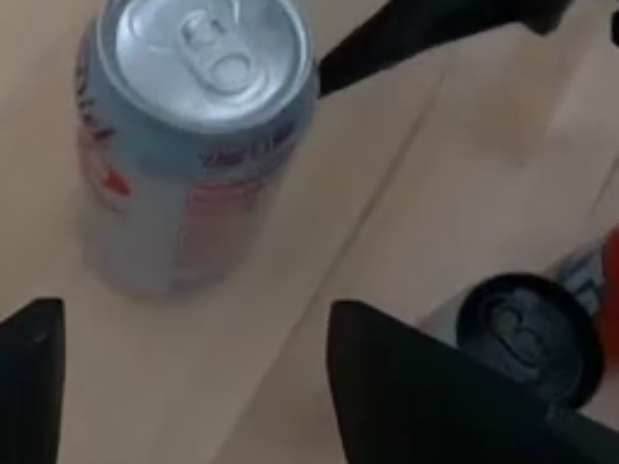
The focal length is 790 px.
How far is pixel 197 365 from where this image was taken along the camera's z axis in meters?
0.285

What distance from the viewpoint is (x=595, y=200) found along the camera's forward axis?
0.538 metres

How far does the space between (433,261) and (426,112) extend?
0.332ft

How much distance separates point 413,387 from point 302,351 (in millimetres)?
369

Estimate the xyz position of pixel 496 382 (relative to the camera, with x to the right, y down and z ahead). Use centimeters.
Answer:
(1.8, 1.5, 8.7)

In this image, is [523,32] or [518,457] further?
[523,32]

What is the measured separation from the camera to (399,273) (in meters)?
0.485

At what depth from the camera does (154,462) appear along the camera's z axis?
26.9 cm

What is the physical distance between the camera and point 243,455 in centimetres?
42.2

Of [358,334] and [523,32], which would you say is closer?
[358,334]

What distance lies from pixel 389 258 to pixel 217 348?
214 mm

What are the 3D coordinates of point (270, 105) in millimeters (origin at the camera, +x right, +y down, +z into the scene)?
(-10, -30, 190)

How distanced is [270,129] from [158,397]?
0.126 meters

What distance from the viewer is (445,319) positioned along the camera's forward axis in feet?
1.065

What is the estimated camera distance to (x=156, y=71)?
0.184 metres

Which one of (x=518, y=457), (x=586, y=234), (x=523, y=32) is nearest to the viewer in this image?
(x=518, y=457)

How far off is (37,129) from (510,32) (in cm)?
37.7

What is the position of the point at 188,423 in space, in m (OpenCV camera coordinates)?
(-0.043, 0.068, 0.277)

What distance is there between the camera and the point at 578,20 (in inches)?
23.32

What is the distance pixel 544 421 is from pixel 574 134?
503mm

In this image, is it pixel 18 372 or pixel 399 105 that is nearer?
pixel 18 372

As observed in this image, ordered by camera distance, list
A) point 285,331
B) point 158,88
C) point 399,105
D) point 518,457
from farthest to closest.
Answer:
point 399,105
point 285,331
point 158,88
point 518,457

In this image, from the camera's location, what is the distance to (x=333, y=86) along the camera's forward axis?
0.779 ft
